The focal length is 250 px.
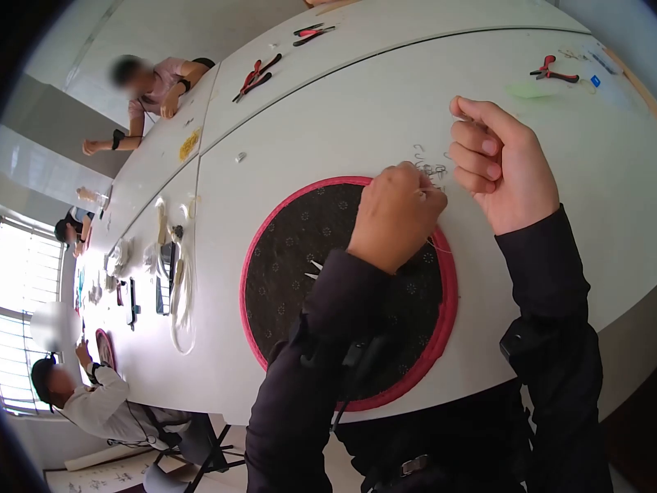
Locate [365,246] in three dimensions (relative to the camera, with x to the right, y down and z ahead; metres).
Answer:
(0.030, 0.000, 0.199)

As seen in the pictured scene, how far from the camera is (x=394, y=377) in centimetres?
24.6

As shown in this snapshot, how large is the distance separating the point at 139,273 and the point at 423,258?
0.747 m

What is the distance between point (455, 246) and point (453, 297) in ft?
0.189

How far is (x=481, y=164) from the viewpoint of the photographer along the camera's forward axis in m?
0.160

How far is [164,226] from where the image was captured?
1.778ft

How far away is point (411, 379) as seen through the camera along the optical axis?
0.779 feet

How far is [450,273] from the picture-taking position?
25.1 cm

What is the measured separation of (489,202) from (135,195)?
103.8cm

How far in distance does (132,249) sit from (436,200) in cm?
86.7

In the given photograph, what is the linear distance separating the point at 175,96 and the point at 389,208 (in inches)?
41.59

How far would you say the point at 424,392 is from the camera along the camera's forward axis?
0.235m

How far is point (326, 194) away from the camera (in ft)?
1.118

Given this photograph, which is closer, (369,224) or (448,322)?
(369,224)

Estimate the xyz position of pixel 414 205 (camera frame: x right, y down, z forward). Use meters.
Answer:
(0.073, -0.036, 0.206)

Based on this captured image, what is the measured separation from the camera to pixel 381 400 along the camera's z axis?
24.3 centimetres

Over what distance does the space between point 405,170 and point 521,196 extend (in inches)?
4.43

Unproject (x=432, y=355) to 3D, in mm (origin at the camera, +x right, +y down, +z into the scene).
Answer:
(109, 117, 236)

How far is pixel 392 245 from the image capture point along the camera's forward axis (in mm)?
195
